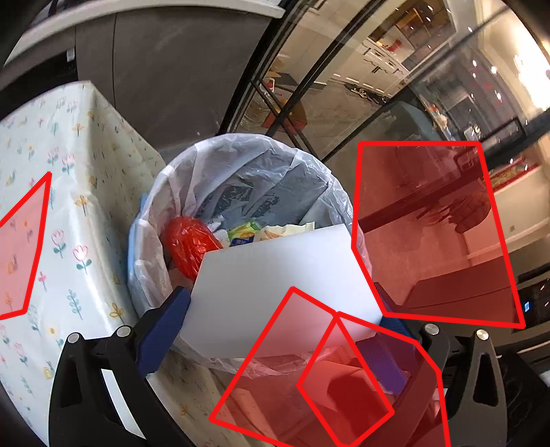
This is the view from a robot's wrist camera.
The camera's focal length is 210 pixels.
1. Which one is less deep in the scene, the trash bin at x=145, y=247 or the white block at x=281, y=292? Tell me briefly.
The white block is the nearer one.
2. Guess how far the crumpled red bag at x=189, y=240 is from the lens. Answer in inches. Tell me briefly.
I'd say 9.1 inches.
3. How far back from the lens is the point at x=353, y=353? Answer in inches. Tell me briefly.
The point at x=353, y=353 sits about 40.5 inches away.
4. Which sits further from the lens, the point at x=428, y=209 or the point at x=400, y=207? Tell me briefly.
The point at x=428, y=209, by depth.
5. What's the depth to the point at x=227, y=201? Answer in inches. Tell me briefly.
The camera is 13.7 inches from the point at x=227, y=201.
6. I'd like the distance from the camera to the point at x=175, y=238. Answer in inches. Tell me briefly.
Approximately 9.0 inches.
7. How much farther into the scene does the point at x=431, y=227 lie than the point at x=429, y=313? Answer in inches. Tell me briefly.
43.5 inches behind.
